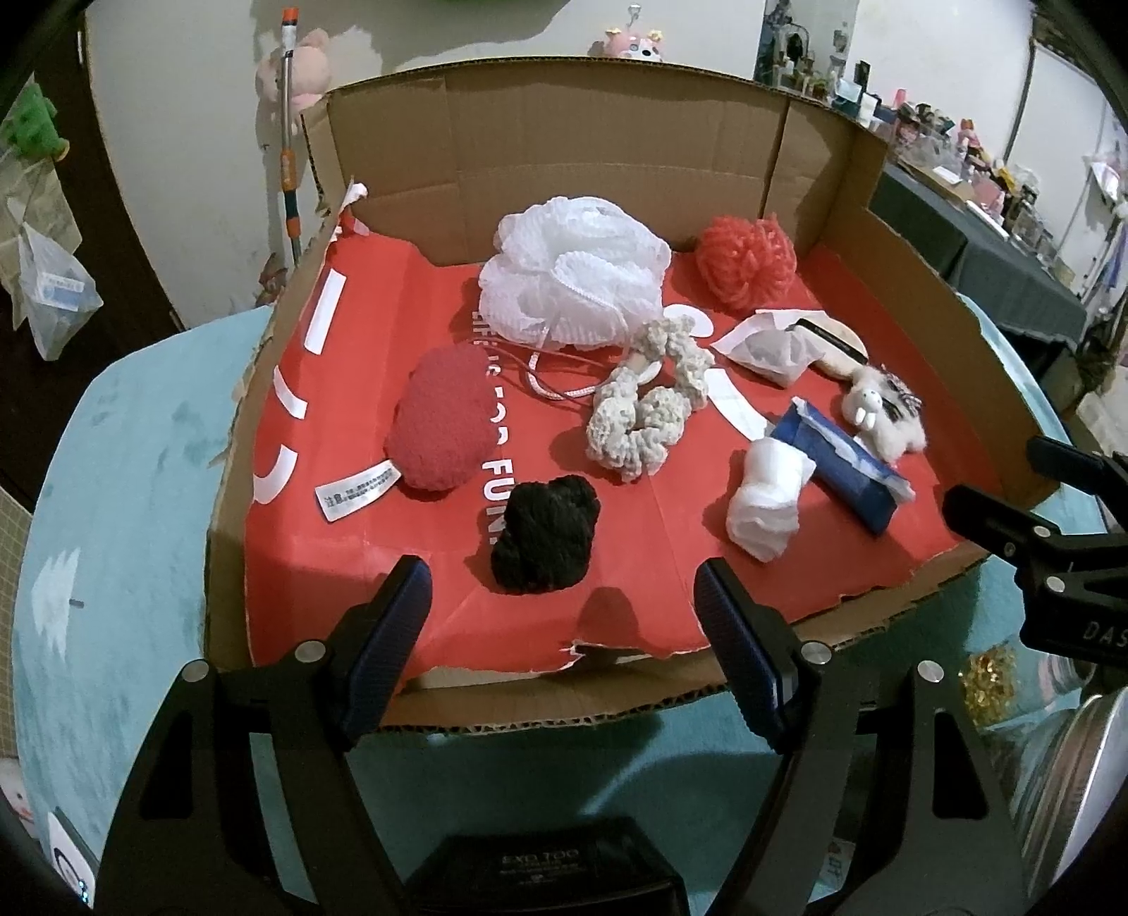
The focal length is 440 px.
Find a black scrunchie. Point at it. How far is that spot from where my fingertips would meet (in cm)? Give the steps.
Where the fingertips would meet: at (559, 563), depth ~ 13.1 cm
Black scrunchie: at (547, 533), depth ~ 13.5 cm
Forward = object depth - fingertip depth = 13.5 - 13.1 = 0.4 cm
Right of the fingertips ~ -0.4 cm
Down from the fingertips ~ -0.9 cm
Straight-line distance = sqrt(forward**2 + right**2 + down**2) = sqrt(0.4**2 + (-0.4)**2 + (-0.9)**2) = 1.1 cm
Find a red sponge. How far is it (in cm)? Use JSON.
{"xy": [441, 427], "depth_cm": 16.2}
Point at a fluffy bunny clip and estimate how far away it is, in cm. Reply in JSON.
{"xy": [885, 416], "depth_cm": 19.0}
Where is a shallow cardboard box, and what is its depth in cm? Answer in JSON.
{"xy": [600, 141], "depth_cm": 21.1}
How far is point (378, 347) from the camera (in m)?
0.194
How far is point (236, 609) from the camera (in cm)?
8.7
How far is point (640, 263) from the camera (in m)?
0.185
